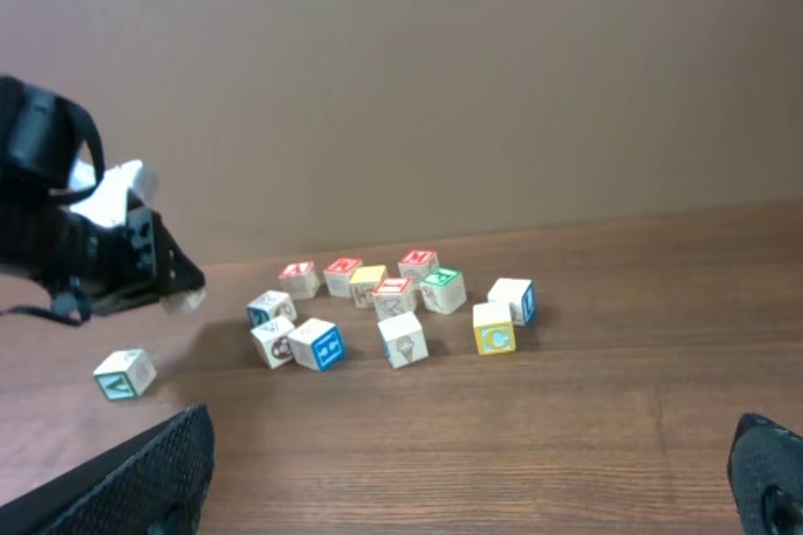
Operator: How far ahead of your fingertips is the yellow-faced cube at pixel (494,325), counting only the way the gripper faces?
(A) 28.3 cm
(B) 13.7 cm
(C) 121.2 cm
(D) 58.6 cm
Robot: (A) 28.3 cm
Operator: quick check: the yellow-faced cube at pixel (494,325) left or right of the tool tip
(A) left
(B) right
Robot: (B) right
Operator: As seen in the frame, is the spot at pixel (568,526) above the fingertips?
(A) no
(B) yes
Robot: (A) no
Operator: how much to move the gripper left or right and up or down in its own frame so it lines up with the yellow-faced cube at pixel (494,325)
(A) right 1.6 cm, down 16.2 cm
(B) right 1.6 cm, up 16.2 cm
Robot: (A) right 1.6 cm, down 16.2 cm
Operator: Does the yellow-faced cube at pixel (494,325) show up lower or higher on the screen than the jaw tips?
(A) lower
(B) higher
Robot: (B) higher
